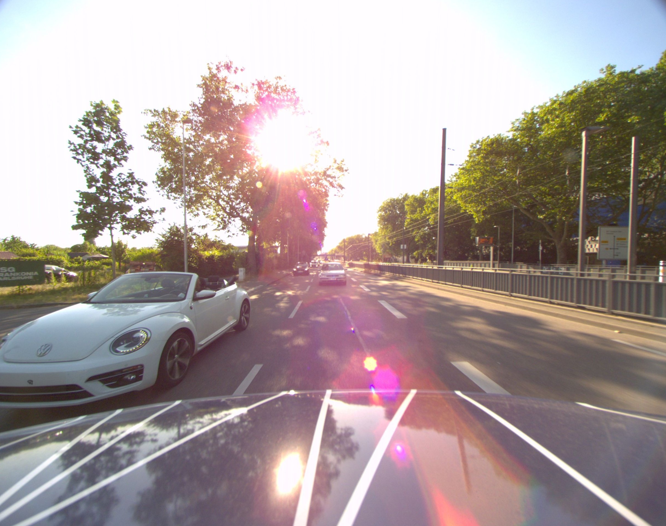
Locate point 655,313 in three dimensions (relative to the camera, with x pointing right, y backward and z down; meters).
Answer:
(6.27, -4.98, 0.98)

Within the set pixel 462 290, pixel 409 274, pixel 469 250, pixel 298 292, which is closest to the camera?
pixel 462 290

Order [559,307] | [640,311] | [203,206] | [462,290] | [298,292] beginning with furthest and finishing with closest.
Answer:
1. [203,206]
2. [298,292]
3. [462,290]
4. [559,307]
5. [640,311]

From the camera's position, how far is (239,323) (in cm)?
536

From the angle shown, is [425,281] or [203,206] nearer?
[425,281]

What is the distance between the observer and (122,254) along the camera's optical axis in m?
34.2

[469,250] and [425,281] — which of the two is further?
[469,250]

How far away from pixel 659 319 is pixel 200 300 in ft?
28.7

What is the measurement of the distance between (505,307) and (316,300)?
656 cm

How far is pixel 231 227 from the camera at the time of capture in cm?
1998

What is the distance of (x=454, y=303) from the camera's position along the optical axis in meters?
9.36

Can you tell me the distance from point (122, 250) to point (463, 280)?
4159cm

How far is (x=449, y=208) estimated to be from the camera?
46348mm

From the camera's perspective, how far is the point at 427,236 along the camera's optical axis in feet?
229

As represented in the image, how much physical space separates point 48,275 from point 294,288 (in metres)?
11.0

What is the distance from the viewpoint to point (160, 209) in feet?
39.4

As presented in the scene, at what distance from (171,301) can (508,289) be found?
9896 millimetres

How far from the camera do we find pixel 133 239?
11866 millimetres

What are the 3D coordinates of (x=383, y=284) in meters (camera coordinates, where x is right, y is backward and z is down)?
(3.35, -16.67, 1.42)

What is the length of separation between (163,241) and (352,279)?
1484cm

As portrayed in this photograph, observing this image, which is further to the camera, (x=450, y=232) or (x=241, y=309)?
(x=450, y=232)

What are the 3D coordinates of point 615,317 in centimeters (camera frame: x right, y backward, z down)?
(620, -560, 120)

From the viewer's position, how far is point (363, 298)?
1089 centimetres
